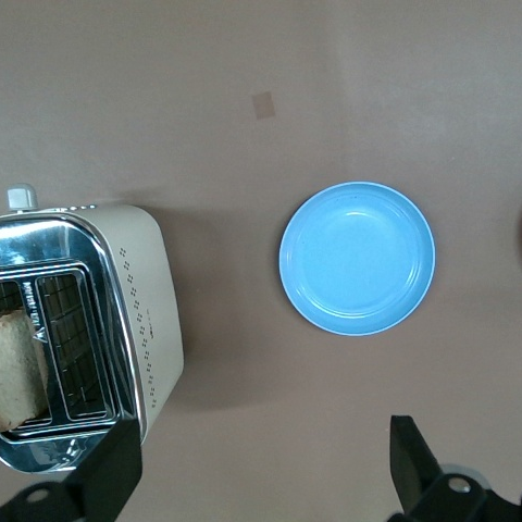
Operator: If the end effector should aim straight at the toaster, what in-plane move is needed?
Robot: Correction is 17.2 centimeters to the left and 3.9 centimeters up.
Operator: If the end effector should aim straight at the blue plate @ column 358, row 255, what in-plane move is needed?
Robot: Correction is 9.2 centimeters to the right and 4.2 centimeters up.
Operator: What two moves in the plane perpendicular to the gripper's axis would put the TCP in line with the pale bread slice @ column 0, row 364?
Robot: To line the gripper up with the pale bread slice @ column 0, row 364 in its own frame, it should move 24.4 centimeters to the left and 4.0 centimeters down.
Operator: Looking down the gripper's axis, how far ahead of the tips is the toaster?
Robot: About 20.8 centimeters.
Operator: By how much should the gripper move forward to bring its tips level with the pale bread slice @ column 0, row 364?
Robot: 19.2 centimeters more.
